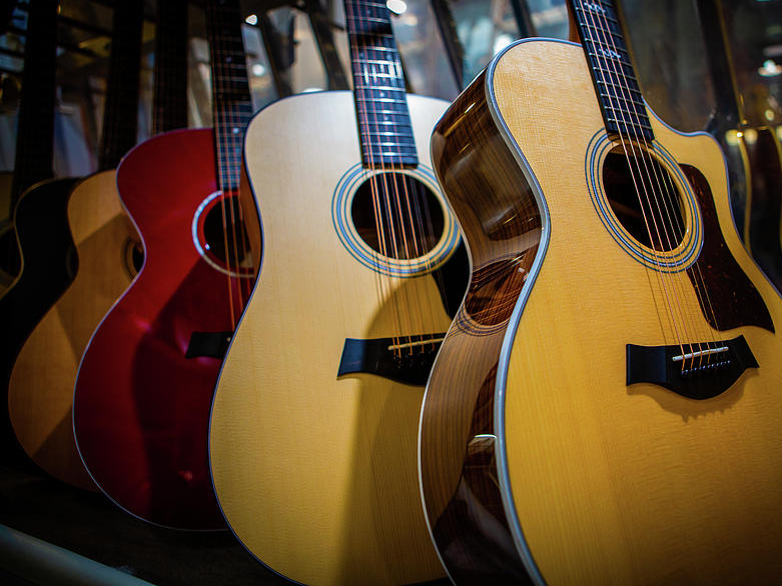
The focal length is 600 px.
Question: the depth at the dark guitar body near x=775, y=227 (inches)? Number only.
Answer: 33.0

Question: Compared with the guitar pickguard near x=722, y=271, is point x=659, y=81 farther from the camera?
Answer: yes

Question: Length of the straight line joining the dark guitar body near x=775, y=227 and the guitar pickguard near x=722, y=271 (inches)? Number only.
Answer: 11.5

